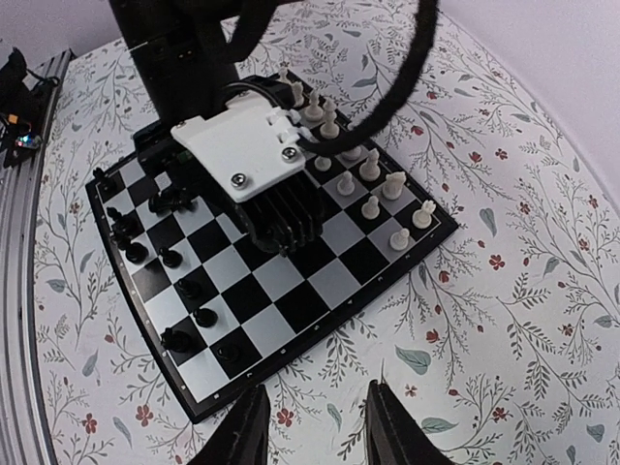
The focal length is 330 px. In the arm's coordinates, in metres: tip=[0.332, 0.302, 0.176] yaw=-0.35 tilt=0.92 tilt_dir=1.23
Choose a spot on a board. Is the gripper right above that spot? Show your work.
Board: pixel (276, 304)
Going straight down, the gripper lands at: (318, 392)
Error right in the picture ≈ -0.032 m
Error up in the picture ≈ 0.070 m
Picture right, in the arm's axes = (cos(yaw), sin(yaw)) = (cos(-0.35), sin(-0.35)) = (0.939, -0.343)
Picture up, in the arm's axes = (-sin(yaw), cos(yaw)) = (0.343, 0.939)
Move = error right × picture right + error up × picture up = -0.032 × (0.939, -0.343) + 0.070 × (0.343, 0.939) = (-0.006, 0.077) m
Target = tip + move = (0.332, 0.302) + (-0.006, 0.077) = (0.326, 0.379) m
Distance to move = √((-0.006)² + 0.077²) = 0.077 m
Lined up (within 0.02 m)? 0.077 ≥ 0.02, so no
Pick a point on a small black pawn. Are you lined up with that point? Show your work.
Small black pawn: pixel (172, 259)
Going straight down, the gripper lands at: (318, 392)
Error right in the picture ≈ -0.123 m
Error up in the picture ≈ 0.107 m
Picture right, in the arm's axes = (cos(yaw), sin(yaw)) = (cos(-0.35), sin(-0.35)) = (0.939, -0.343)
Picture up, in the arm's axes = (-sin(yaw), cos(yaw)) = (0.343, 0.939)
Move = error right × picture right + error up × picture up = -0.123 × (0.939, -0.343) + 0.107 × (0.343, 0.939) = (-0.079, 0.143) m
Target = tip + move = (0.332, 0.302) + (-0.079, 0.143) = (0.253, 0.445) m
Distance to move = √((-0.079)² + 0.143²) = 0.163 m
Lined up (within 0.02 m)? 0.163 ≥ 0.02, so no
